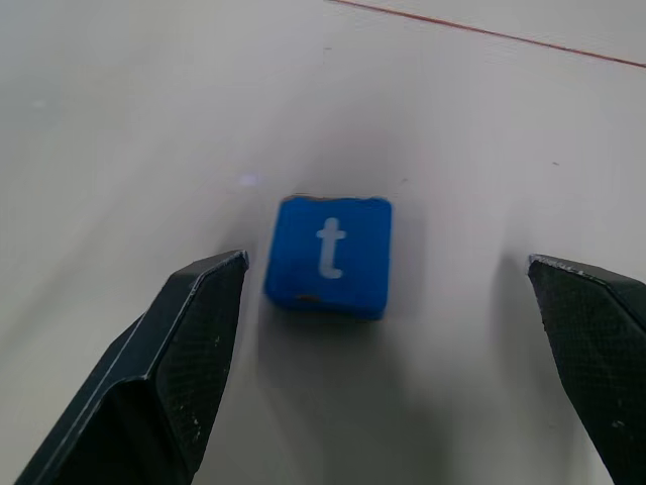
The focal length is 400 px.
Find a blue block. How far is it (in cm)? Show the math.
Location: (330, 250)
Edges: (270, 252), (388, 259)
Size in the image = sqrt((388 - 270)**2 + (259 - 252)**2) = 118 px
Real size ~ 2.8 cm
Depth = focal length * real size / size in the image = 400 * 2.8 / 118 = 9.5 cm
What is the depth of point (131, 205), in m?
0.117
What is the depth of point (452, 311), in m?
0.101
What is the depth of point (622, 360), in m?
0.065
